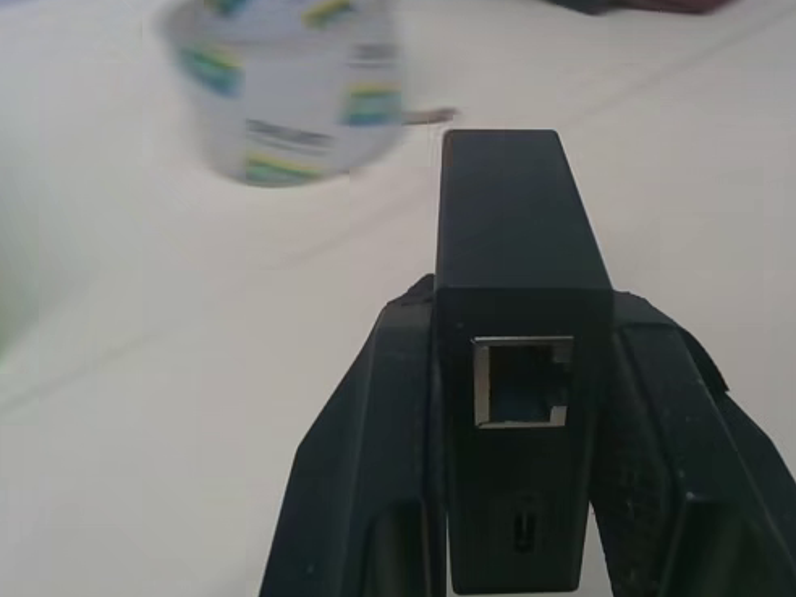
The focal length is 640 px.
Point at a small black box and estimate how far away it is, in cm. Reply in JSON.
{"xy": [523, 285], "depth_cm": 6.9}
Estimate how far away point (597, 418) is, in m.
0.074
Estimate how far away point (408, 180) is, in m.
0.251
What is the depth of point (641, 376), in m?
0.068
